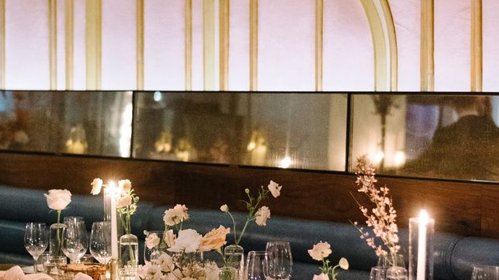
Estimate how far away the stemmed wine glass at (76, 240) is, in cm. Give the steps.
Endpoints: (75, 217), (75, 263)
Physical span ≈ 18.0 cm
Apparent span = 263 − 217 = 46 px
Focal length ≈ 1080 px
Depth = focal length × physical span ÷ apparent span = 1080 × 18.0 ÷ 46 = 422.6 cm
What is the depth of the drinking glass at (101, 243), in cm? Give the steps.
Endpoints: (101, 221), (102, 265)
Physical span ≈ 16.4 cm
Apparent span = √((102 − 101)² + (265 − 221)²) = 44 px
Depth = focal length × physical span ÷ apparent span = 1080 × 16.4 ÷ 44 = 402.5 cm
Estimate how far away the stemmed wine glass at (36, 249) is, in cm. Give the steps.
Endpoints: (36, 222), (36, 270)
Physical span ≈ 19.0 cm
Apparent span = 270 − 222 = 48 px
Depth = focal length × physical span ÷ apparent span = 1080 × 19.0 ÷ 48 = 427.5 cm
